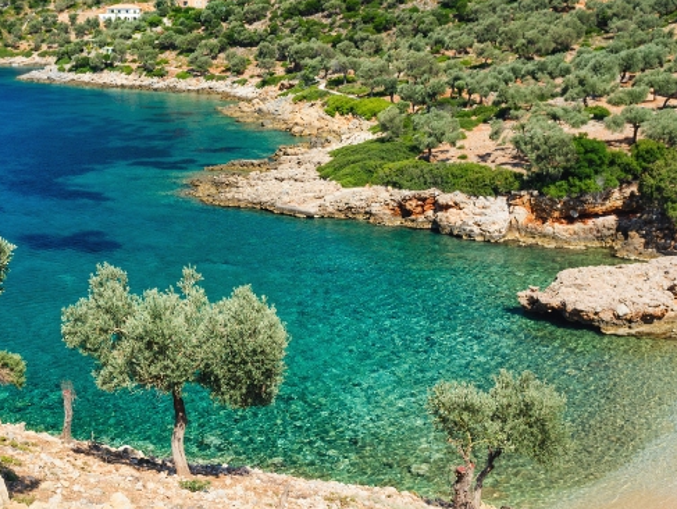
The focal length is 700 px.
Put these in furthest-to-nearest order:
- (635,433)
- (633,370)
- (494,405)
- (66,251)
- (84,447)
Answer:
(66,251), (633,370), (635,433), (84,447), (494,405)

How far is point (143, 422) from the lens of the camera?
1161 inches

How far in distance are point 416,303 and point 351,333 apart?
6.18 metres

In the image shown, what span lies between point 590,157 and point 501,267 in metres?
12.0

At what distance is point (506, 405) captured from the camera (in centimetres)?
2061

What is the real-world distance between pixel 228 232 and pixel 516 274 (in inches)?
889

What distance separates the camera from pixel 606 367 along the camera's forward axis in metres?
36.0

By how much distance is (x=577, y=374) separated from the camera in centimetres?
3497

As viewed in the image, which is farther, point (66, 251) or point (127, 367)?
point (66, 251)

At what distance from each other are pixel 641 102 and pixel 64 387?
6323 cm

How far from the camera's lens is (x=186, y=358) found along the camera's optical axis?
21.2 metres

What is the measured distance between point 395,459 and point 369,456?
3.42 ft

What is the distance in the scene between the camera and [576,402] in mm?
32243

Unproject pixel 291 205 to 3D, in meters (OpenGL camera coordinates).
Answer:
(-4.26, 4.39, -62.72)

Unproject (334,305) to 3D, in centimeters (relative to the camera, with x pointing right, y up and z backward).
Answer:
(-28, -314, -4316)

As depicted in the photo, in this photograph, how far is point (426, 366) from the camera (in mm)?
35269

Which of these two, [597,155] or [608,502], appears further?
[597,155]

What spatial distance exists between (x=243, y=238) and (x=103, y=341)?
33170 millimetres

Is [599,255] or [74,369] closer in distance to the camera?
[74,369]

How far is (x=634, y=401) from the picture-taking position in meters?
32.6

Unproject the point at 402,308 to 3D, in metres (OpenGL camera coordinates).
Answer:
(3.87, -3.28, -42.92)

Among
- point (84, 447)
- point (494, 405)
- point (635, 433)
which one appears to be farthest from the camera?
point (635, 433)

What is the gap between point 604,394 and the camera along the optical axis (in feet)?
109
